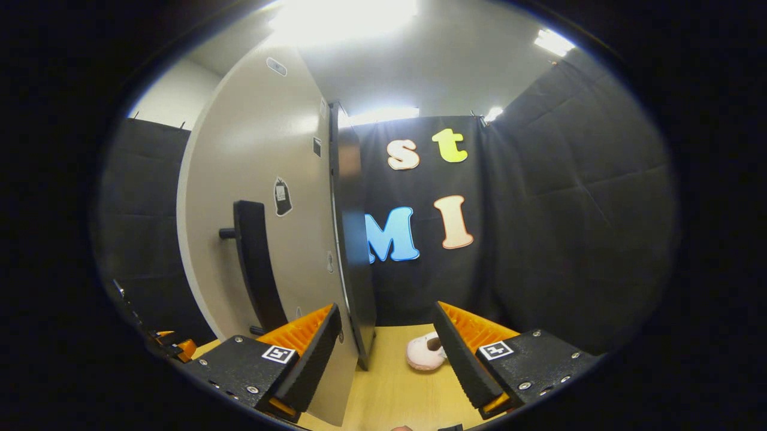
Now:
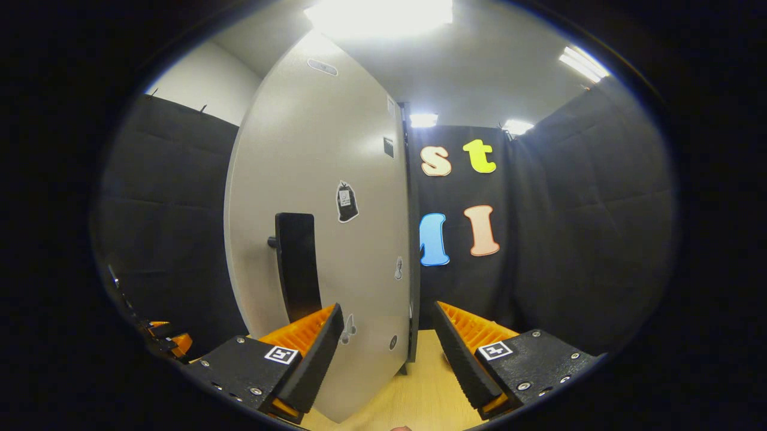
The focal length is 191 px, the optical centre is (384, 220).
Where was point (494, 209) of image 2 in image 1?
[465, 199]
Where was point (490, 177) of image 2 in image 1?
[461, 166]
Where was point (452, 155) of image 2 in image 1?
[420, 147]
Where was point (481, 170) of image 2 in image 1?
[451, 159]
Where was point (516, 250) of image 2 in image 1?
[494, 241]
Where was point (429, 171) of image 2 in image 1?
[396, 165]
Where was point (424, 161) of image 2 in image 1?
[390, 156]
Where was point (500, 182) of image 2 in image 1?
[473, 170]
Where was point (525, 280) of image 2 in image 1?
[505, 272]
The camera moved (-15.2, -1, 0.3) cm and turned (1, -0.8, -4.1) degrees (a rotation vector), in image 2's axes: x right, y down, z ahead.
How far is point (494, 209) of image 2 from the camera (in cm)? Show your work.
Match in image 1: (465, 199)
Lens distortion: too large to triangulate
Estimated depth ≈ 93.3 cm
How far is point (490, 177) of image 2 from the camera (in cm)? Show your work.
Match in image 1: (461, 166)
Lens distortion: too large to triangulate
Estimated depth ≈ 98.4 cm
